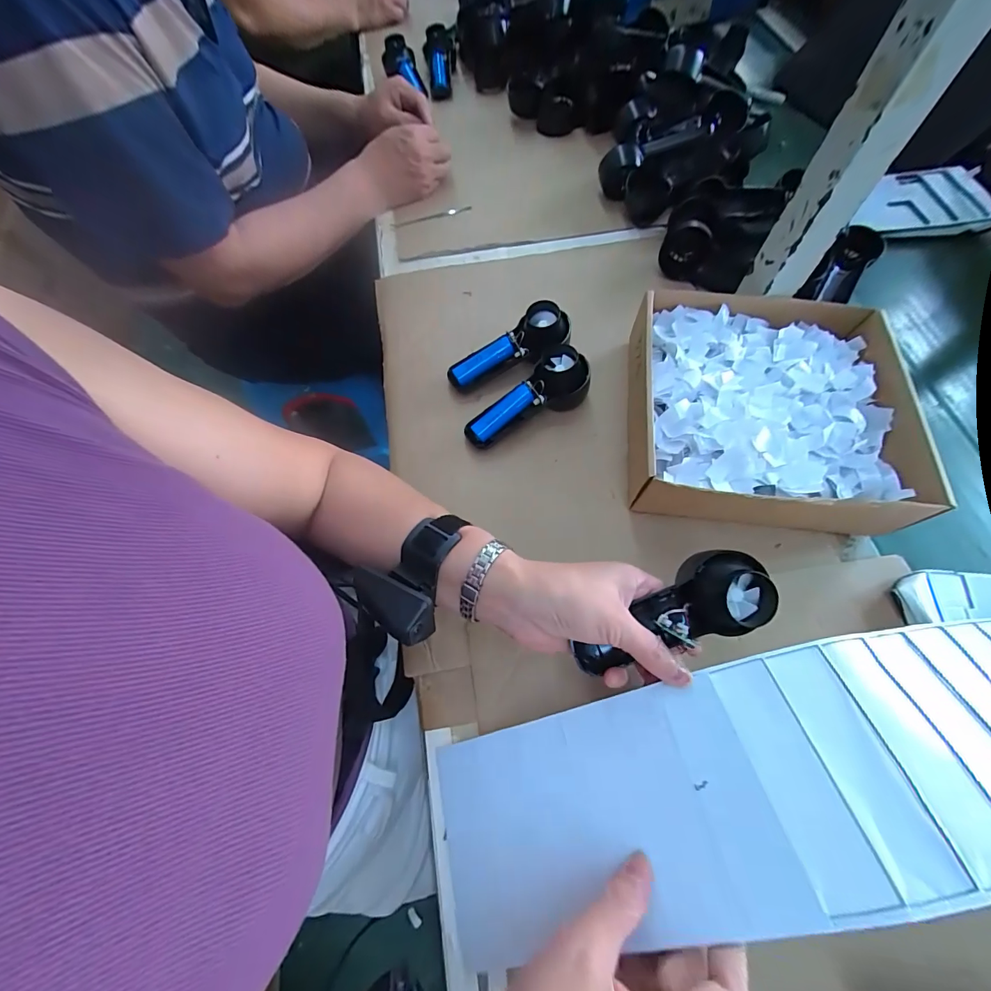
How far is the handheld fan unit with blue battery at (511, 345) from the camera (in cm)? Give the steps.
Opposite edges: (451, 384), (565, 312)
True size ≈ 15.4 cm
Size in pixels = √((565 − 451)² + (384 − 312)²) = 135 px
Focal length ≈ 420 px
Depth = focal length × true size / size in pixels = 420 × 15.4 / 135 = 47.9 cm
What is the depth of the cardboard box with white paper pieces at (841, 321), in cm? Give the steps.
Opposite edges: (628, 496), (953, 496)
True size ≈ 32.9 cm
Size in pixels = 953 − 628 = 325 px
Depth = focal length × true size / size in pixels = 420 × 32.9 / 325 = 42.5 cm
